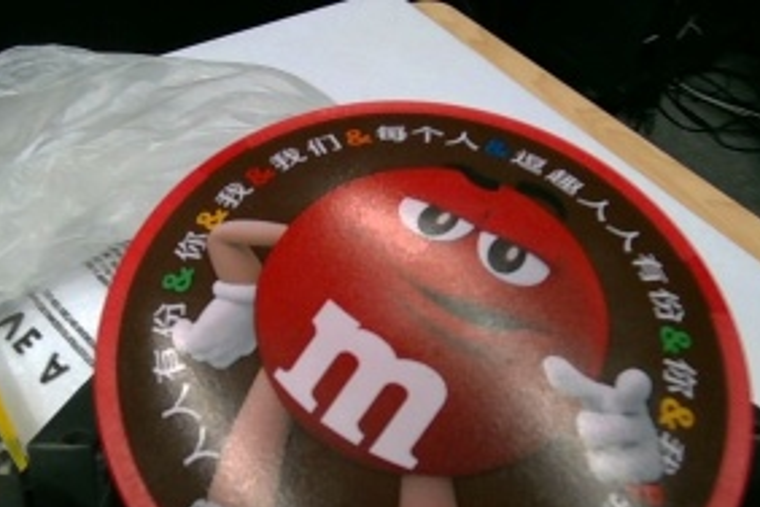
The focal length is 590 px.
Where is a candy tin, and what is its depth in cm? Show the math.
Location: (424, 392)
Edges: (98, 374), (745, 374)
Apparent size = 745 - 98 = 647 px
True size ≈ 5.8 cm
Distance = focal length × true size / apparent size = 590 × 5.8 / 647 = 5.3 cm
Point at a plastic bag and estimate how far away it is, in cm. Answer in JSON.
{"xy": [33, 163], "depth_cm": 27.2}
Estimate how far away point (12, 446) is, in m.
0.236
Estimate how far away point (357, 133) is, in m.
0.065
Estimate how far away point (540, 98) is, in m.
0.446
